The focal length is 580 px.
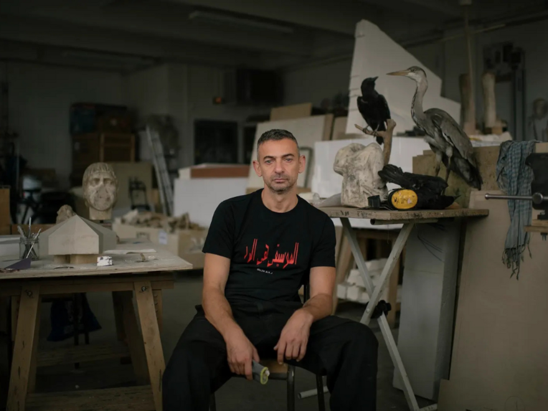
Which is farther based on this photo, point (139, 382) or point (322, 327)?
point (139, 382)

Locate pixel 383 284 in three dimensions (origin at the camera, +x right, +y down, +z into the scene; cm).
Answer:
(49, 36, 259)

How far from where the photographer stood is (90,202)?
308cm

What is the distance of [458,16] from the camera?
7.41 m

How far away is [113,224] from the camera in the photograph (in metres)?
6.96

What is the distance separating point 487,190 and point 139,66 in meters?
9.31

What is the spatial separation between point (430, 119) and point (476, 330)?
1.03 m

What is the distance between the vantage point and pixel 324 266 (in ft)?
7.06

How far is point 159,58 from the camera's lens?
33.7 feet

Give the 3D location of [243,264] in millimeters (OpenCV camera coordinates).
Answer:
(-112, 219, 2146)

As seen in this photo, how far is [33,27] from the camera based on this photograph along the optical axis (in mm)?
8766

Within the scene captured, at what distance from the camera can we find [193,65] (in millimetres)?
10594

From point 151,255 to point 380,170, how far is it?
1.13 metres

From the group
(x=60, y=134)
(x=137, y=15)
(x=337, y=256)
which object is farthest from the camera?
(x=60, y=134)

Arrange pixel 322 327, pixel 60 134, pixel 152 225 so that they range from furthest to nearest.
pixel 60 134
pixel 152 225
pixel 322 327

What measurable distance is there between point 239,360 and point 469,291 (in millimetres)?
1391

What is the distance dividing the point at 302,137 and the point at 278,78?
16.4ft

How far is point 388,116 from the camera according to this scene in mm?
3086

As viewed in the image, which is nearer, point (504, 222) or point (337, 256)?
point (504, 222)

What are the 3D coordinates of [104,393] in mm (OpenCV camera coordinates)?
(-731, 809, 2486)

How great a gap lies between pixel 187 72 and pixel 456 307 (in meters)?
8.50

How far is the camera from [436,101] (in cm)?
489

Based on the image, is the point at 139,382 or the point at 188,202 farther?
the point at 188,202
